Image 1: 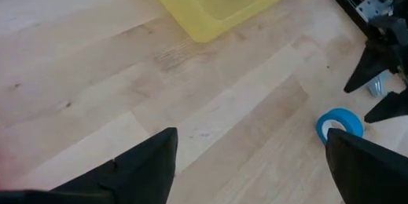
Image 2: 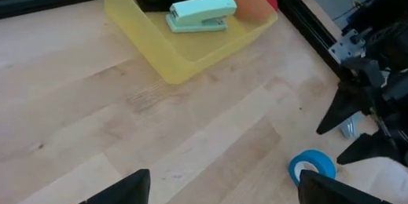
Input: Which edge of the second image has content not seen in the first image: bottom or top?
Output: top
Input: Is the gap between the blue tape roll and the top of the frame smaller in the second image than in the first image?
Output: no
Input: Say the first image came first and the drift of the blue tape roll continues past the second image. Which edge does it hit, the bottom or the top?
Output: the bottom
